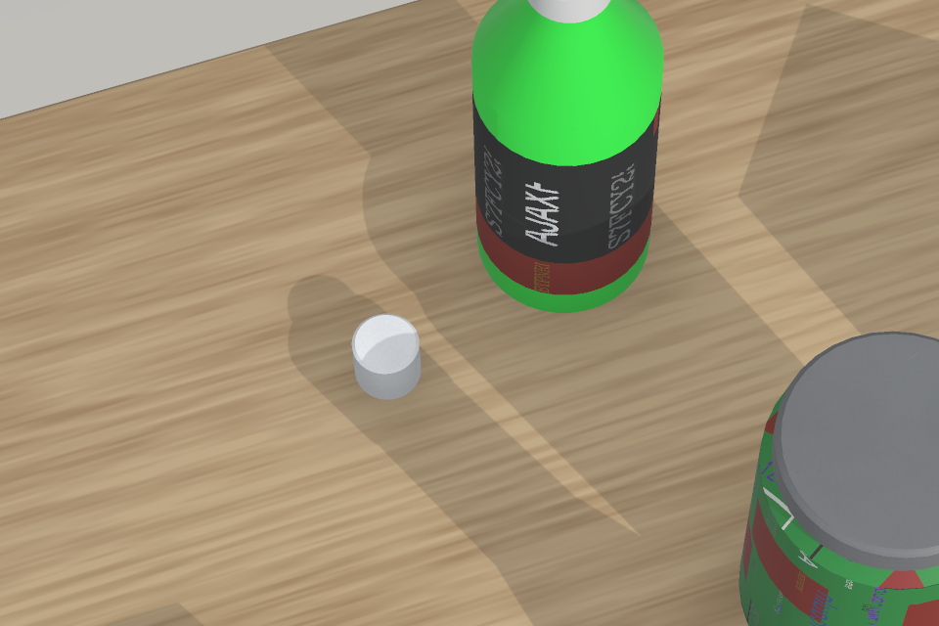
Tell me how far it is between the cylinder near (386,356) and point (182,139). [millimeters] roughly 138 mm
Judge whether the cylinder near (386,356) lies more than 650 mm away from the camera. Return a boolean. true
I'd like to know the distance between point (459,93) and point (405,365). [millimeters] 134 mm or so.
In this image, is point (781,134) over 500 mm away from the camera? Return a boolean. true
What's the z-distance of point (424,298) from the camera? [millimeters] It's roughly 1127 mm from the lens.
How far is point (750,195) from point (434,356)? [millimeters] Around 140 mm.
Let me know the depth of point (459,93). [millimeters] Looks like 1168 mm.
Estimate depth: point (434,356). [millimeters] It's about 1116 mm away.
